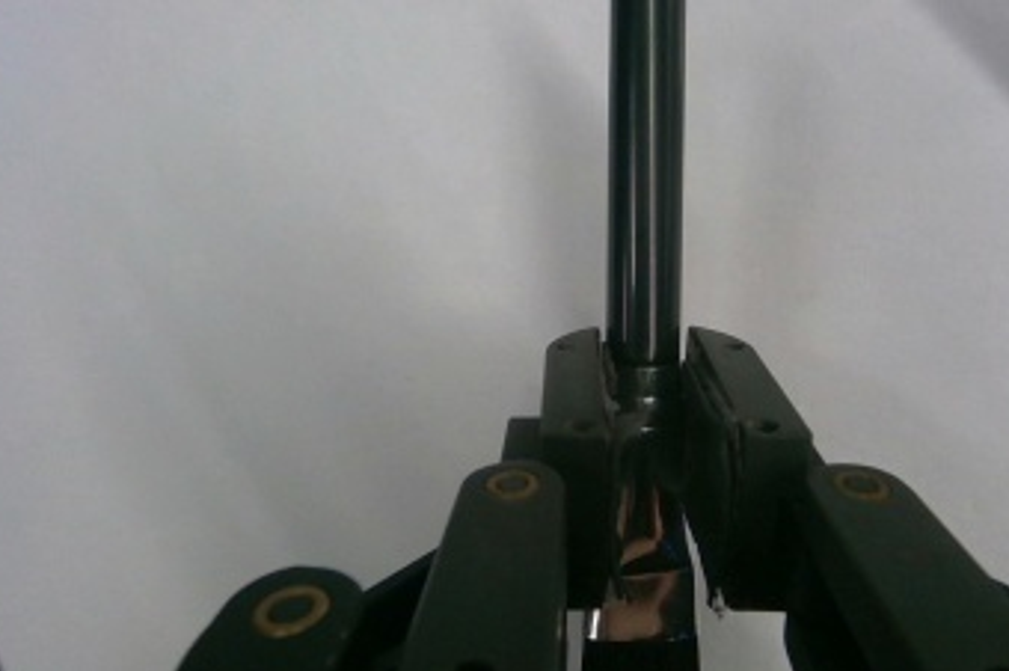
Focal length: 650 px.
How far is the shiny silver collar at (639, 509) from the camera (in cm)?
8.7
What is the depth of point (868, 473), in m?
0.075
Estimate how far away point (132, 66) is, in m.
0.160
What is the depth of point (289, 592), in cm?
5.9
